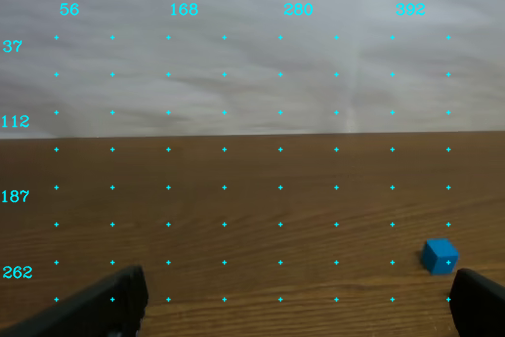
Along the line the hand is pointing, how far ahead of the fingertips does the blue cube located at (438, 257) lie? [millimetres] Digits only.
195
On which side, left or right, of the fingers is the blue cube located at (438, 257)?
right
